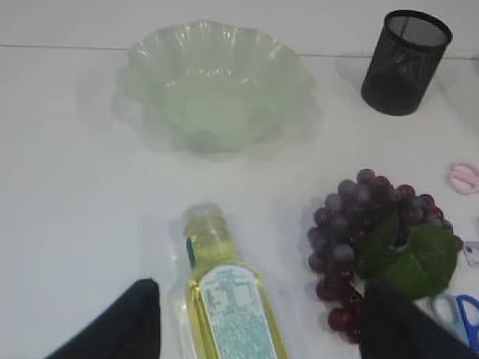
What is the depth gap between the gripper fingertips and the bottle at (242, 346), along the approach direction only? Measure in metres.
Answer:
0.169
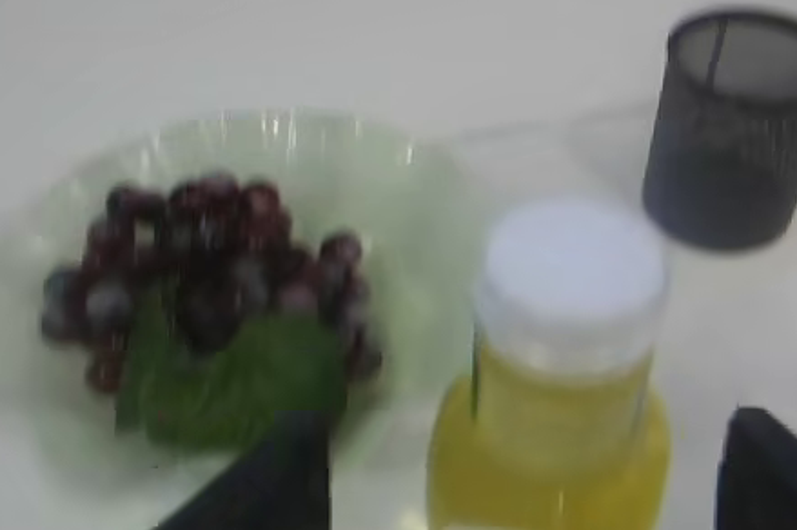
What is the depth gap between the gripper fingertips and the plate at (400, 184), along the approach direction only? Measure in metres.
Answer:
0.312
